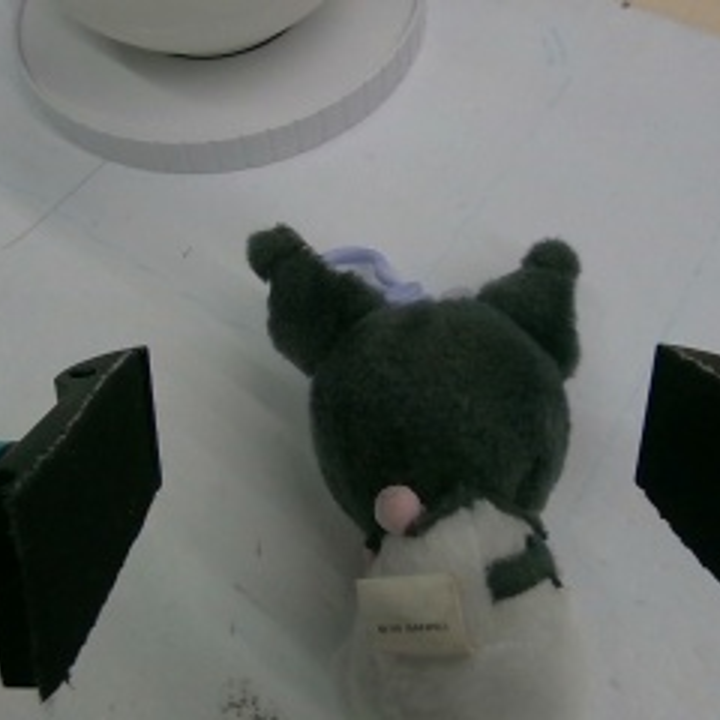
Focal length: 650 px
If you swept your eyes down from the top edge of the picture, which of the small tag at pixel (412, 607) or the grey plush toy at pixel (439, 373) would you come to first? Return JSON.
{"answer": "the grey plush toy"}
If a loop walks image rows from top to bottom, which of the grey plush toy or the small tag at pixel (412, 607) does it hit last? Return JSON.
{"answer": "the small tag"}
